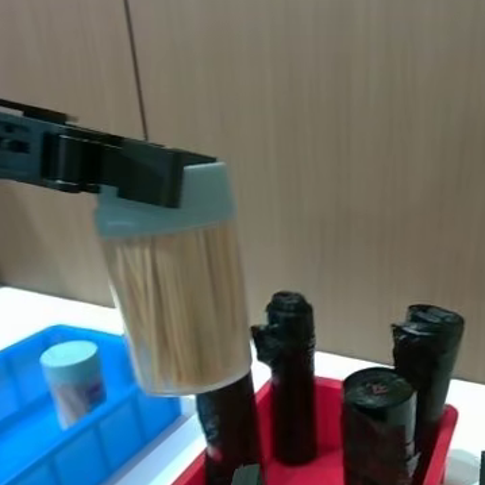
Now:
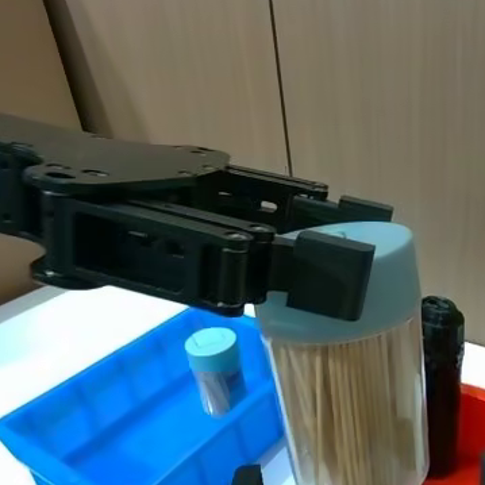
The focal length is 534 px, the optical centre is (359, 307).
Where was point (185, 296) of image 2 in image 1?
[30, 178]
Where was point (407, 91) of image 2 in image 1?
[262, 123]
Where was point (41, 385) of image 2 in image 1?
out of view
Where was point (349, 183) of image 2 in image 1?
hidden
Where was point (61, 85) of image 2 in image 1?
out of view
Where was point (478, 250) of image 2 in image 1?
[334, 265]
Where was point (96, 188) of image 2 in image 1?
out of view
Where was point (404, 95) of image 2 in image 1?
[260, 126]
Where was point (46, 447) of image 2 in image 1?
out of view
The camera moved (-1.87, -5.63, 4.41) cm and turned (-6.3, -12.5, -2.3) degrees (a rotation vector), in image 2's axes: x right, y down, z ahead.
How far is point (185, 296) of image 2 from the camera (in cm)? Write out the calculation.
Same point in image 1: (30, 178)
Lens distortion: small
Without the rotation = (30, 178) rotated by (6.3, 12.5, 2.3) degrees = (172, 120)
Parallax in y = 120 - 296 = -176 px
Pixels from centre = 120 - 307 = -187 px
Depth = (focal length * move down - pixels from centre * move ahead) / parallax = (534 * (-5.63) - (-187) * 4.41) / (-176) = (-3006.42 - (-824.67)) / (-176) = -2181.75 / (-176) = 12.4 cm
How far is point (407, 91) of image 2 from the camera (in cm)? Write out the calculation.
Same point in image 1: (262, 123)
Lens distortion: small
Without the rotation = (262, 123) rotated by (6.3, 12.5, 2.3) degrees = (387, 56)
Parallax in y = 56 - 91 = -35 px
Pixels from centre = 56 - 307 = -251 px
Depth = (focal length * move down - pixels from centre * move ahead) / parallax = (534 * (-5.63) - (-251) * 4.41) / (-35) = (-3006.42 - (-1106.91)) / (-35) = -1899.51 / (-35) = 54.3 cm
